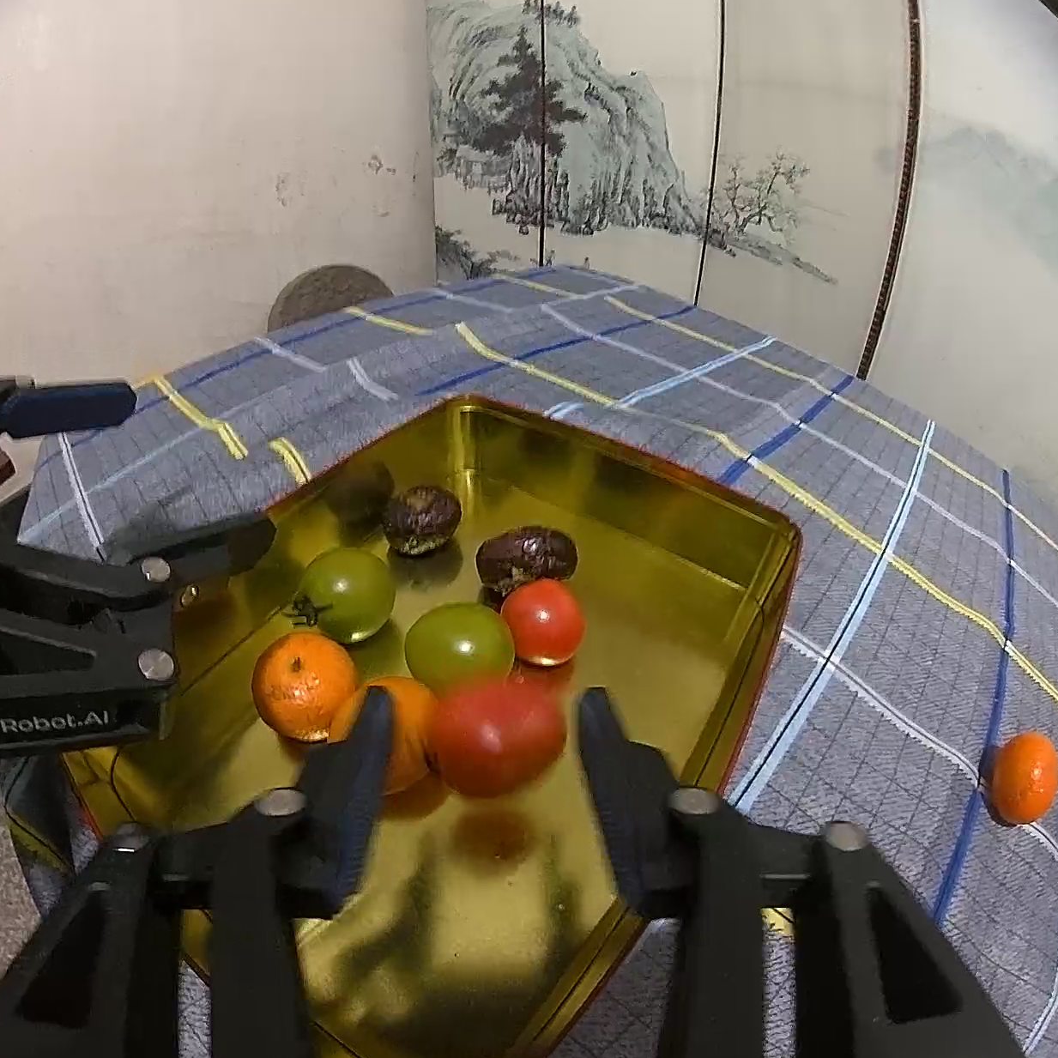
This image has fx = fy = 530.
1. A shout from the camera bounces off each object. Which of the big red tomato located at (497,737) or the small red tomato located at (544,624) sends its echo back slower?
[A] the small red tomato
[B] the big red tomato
A
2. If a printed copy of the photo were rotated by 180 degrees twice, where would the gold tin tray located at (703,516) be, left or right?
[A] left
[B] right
B
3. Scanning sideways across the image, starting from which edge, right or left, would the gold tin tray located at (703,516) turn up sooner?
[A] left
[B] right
B
